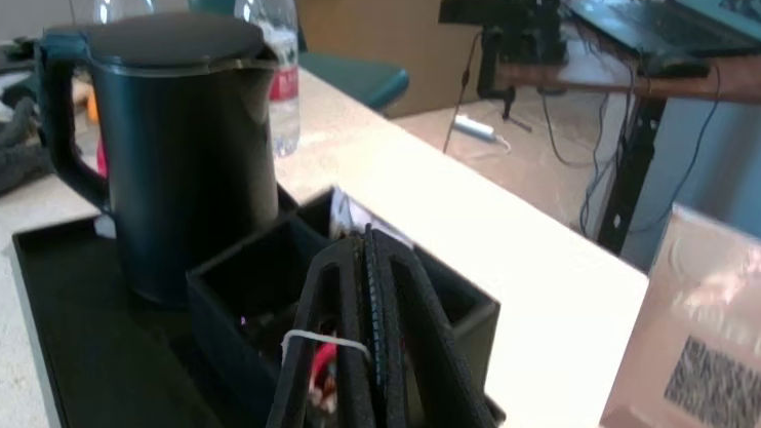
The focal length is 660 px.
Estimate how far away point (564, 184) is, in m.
2.18
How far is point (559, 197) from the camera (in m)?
2.11
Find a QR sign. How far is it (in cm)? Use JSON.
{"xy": [748, 374], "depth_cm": 30.8}
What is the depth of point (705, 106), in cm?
140.5
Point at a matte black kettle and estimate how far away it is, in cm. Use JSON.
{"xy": [184, 147], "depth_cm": 44.2}
